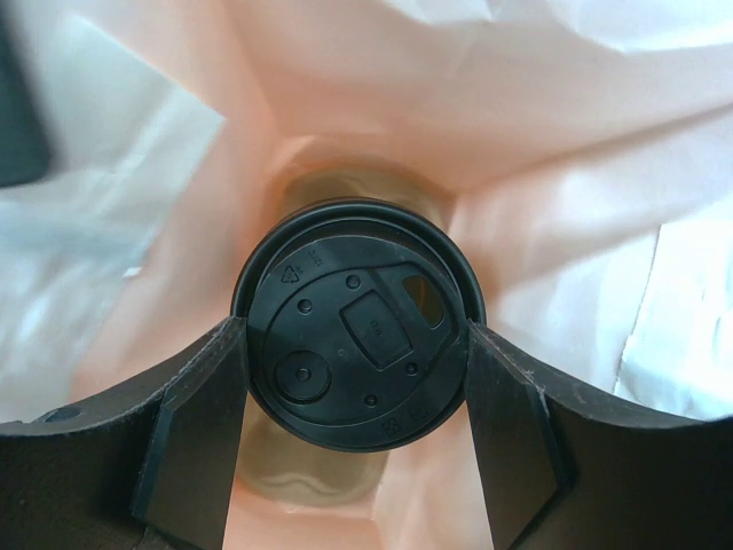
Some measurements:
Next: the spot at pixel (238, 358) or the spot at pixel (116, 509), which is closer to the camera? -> The spot at pixel (116, 509).
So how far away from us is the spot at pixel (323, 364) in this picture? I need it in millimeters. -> ~139 mm.
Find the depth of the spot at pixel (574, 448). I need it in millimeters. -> ~72 mm.
